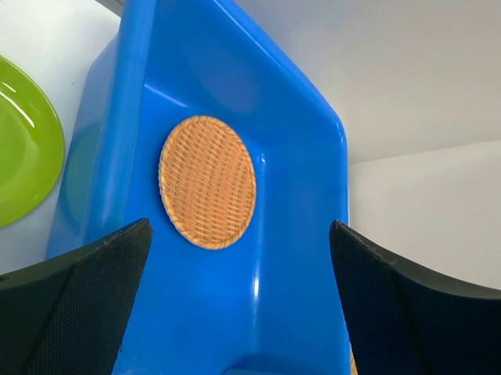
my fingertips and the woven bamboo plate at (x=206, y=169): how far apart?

Approx. 275 mm

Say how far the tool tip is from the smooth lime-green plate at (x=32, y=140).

Approx. 222 mm

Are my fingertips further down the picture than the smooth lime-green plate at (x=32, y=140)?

Yes

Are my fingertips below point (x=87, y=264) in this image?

No

